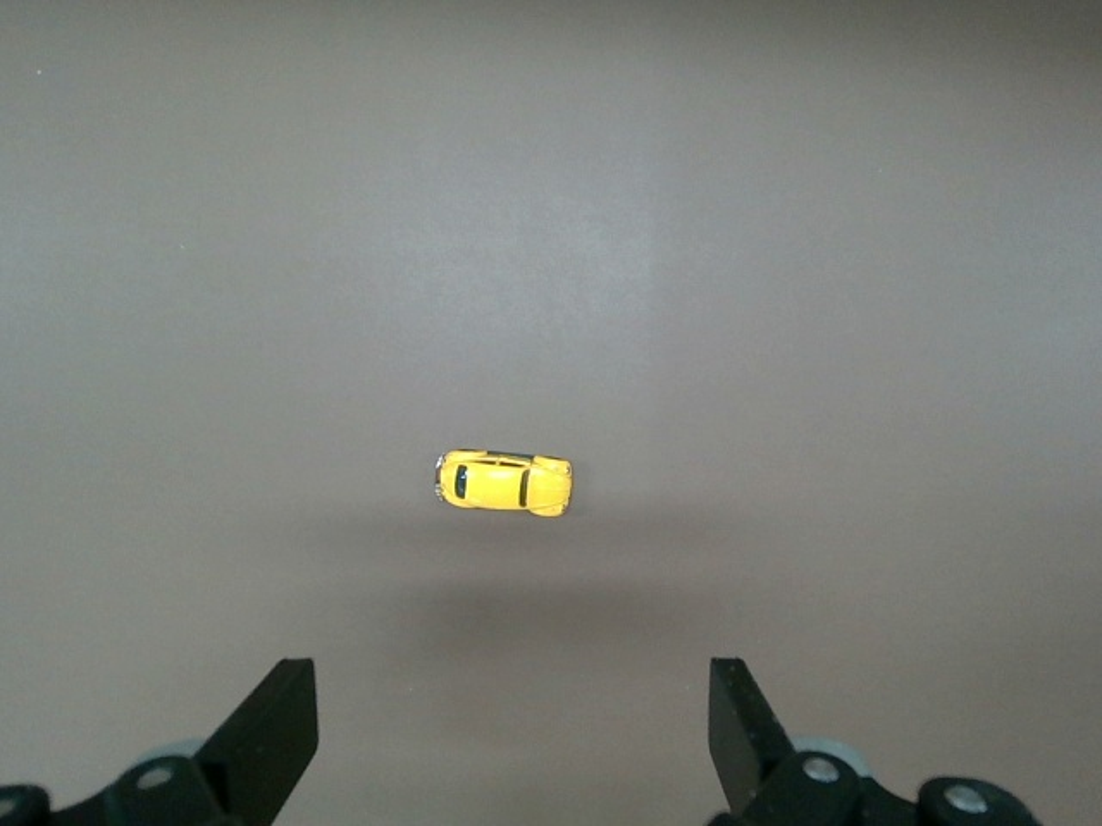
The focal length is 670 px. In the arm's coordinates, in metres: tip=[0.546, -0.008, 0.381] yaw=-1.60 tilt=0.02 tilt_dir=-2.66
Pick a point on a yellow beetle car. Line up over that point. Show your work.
Yellow beetle car: pixel (491, 480)
Going straight down, the gripper lands at: (540, 446)
Error right in the image ≈ -0.037 m
Error up in the image ≈ -0.020 m
Image right, in the arm's axes = (cos(yaw), sin(yaw)) = (cos(-1.60), sin(-1.60)) = (-0.029, -1.000)
Image up, in the arm's axes = (-sin(yaw), cos(yaw)) = (1.000, -0.029)
Move = error right × image right + error up × image up = -0.037 × (-0.029, -1.000) + (-0.020) × (1.000, -0.029) = (-0.019, 0.038) m
Target = tip + move = (0.546, -0.008) + (-0.019, 0.038) = (0.527, 0.030) m
Length of the move = √((-0.019)² + 0.038²) = 0.042 m
Lined up to begin with (within 0.02 m)? 0.042 ≥ 0.02, so no
